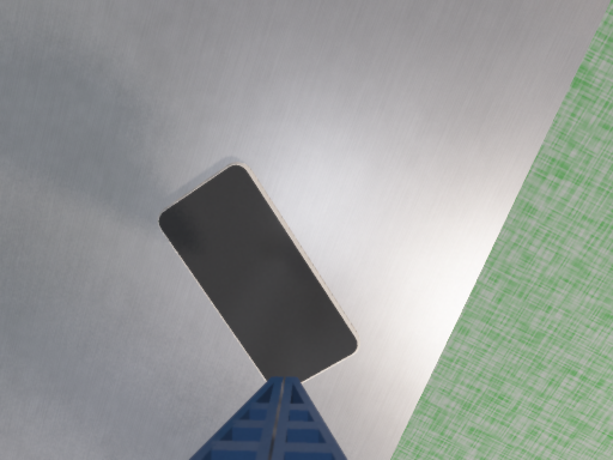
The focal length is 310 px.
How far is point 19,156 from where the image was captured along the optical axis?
0.692 ft

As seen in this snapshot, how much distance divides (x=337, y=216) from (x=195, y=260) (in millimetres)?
98

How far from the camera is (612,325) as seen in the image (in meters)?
0.204

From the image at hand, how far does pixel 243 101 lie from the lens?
197 mm

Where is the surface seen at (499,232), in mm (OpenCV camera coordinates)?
(124, 2, 200)

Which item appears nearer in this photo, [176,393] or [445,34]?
[445,34]

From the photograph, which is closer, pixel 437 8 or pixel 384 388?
pixel 437 8

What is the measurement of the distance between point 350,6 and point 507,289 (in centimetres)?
20.3

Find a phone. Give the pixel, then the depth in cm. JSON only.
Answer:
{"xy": [258, 276], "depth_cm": 20.5}

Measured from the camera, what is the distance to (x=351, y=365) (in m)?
0.219

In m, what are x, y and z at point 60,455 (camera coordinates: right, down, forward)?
(-0.192, 0.177, 0.243)

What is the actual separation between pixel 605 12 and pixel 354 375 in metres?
0.269

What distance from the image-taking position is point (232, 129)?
200mm

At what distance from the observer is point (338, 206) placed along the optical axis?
0.667ft

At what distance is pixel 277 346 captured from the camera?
0.211 meters

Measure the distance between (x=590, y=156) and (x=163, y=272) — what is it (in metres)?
0.285

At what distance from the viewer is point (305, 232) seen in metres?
0.207

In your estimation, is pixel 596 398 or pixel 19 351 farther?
pixel 19 351
